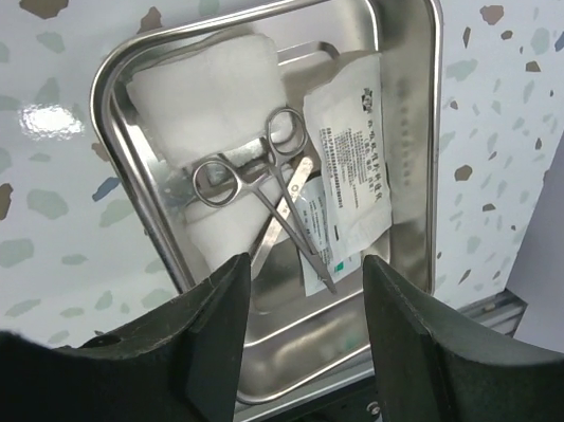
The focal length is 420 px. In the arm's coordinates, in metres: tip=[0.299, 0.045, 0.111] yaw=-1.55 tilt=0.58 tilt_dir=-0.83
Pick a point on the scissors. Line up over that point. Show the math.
Scissors: pixel (278, 156)
Where the gripper would land: (229, 169)
Error right in the picture ~ 0.028 m
Error up in the picture ~ 0.003 m
Picture right, in the arm's axes = (cos(yaw), sin(yaw)) = (cos(-1.55), sin(-1.55)) = (0.021, -1.000)
Picture up, in the arm's axes = (-sin(yaw), cos(yaw)) = (1.000, 0.021)
Move = error right * picture right + error up * picture up = 0.028 * (0.021, -1.000) + 0.003 * (1.000, 0.021) = (0.004, -0.028) m
New position = tip + move = (0.299, 0.045) + (0.004, -0.028) = (0.303, 0.017) m
Length of the move = sqrt(0.004**2 + (-0.028)**2) = 0.028 m
Lined up before moving (within 0.02 m)? 0.028 >= 0.02, so no
